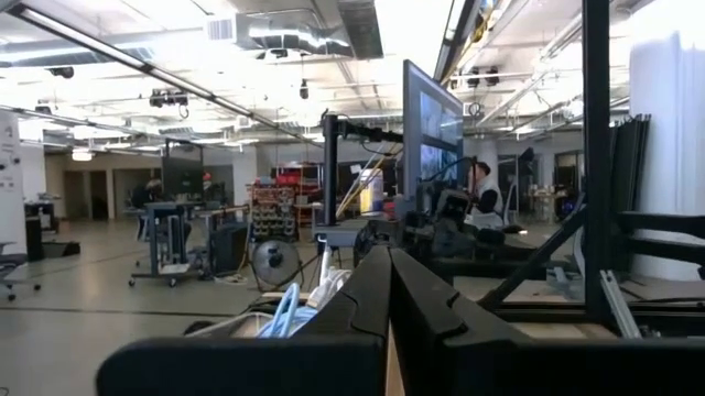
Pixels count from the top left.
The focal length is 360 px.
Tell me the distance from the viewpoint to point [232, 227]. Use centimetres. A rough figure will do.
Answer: About 368 centimetres
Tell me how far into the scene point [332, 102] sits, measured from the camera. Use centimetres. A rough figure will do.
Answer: About 472 centimetres
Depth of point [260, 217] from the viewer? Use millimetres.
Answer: About 3622 millimetres
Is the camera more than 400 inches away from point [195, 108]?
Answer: No
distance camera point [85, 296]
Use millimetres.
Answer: About 2982 millimetres
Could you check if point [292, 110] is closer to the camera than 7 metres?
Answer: Yes
